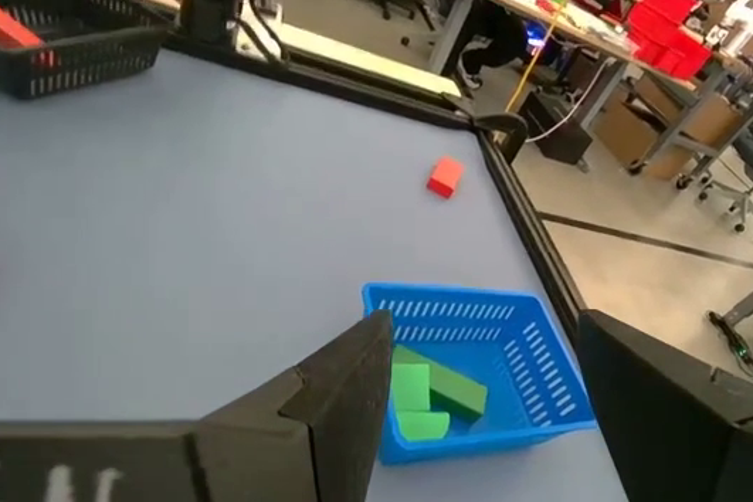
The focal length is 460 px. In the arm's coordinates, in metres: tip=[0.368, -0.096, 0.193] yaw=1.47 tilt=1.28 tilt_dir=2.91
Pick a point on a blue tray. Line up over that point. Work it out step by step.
Blue tray: at (484, 331)
Spot straight below the gripper: below the image
Offset right in the image ≈ 0.102 m
Offset up in the image ≈ 0.174 m
Image right, in the arm's axes = (cos(yaw), sin(yaw)) = (cos(1.47), sin(1.47)) = (0.101, 0.995)
Image up, in the arm's axes = (-sin(yaw), cos(yaw)) = (-0.995, 0.101)
Move = offset right × image right + offset up × image up = 0.102 × (0.101, 0.995) + 0.174 × (-0.995, 0.101) = (-0.163, 0.119) m
Goal = tip + move = (0.368, -0.096) + (-0.163, 0.119) = (0.205, 0.023) m
Distance to move = √((-0.163)² + 0.119²) = 0.202 m
Lined up before moving (within 0.02 m)? 0.202 ≥ 0.02, so no
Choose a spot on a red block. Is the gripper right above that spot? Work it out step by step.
Red block: at (448, 169)
Spot straight below the gripper: below the image
Offset right in the image ≈ 0.070 m
Offset up in the image ≈ 0.403 m
Image right, in the arm's axes = (cos(yaw), sin(yaw)) = (cos(1.47), sin(1.47)) = (0.101, 0.995)
Image up, in the arm's axes = (-sin(yaw), cos(yaw)) = (-0.995, 0.101)
Move = offset right × image right + offset up × image up = 0.070 × (0.101, 0.995) + 0.403 × (-0.995, 0.101) = (-0.394, 0.110) m
Goal = tip + move = (0.368, -0.096) + (-0.394, 0.110) = (-0.026, 0.014) m
Distance to move = √((-0.394)² + 0.110²) = 0.409 m
Lined up (within 0.02 m)? 0.409 ≥ 0.02, so no
